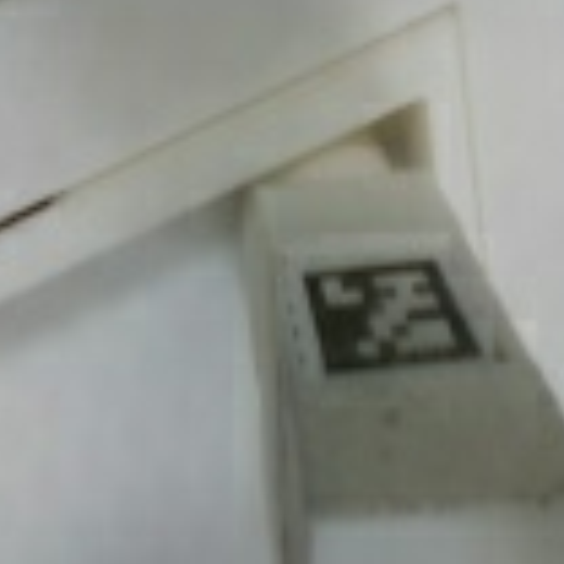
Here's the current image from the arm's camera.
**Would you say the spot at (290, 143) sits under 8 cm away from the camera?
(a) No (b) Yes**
(a) No

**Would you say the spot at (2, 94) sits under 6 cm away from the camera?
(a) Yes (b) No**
(b) No

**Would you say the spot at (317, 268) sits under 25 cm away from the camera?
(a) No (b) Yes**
(b) Yes

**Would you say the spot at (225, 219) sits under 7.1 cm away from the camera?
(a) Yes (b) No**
(b) No

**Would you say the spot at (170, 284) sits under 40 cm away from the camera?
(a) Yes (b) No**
(a) Yes

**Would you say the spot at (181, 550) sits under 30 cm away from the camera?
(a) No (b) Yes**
(b) Yes

